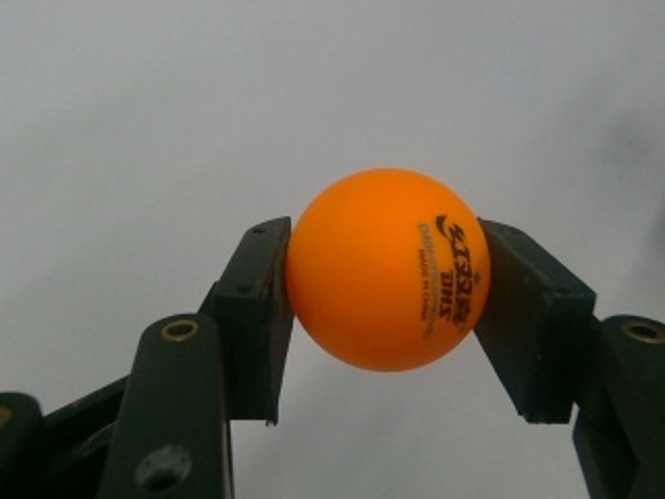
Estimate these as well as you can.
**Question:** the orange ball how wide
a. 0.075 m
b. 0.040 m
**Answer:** b. 0.040 m

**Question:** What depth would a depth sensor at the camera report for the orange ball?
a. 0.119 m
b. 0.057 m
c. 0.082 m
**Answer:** c. 0.082 m

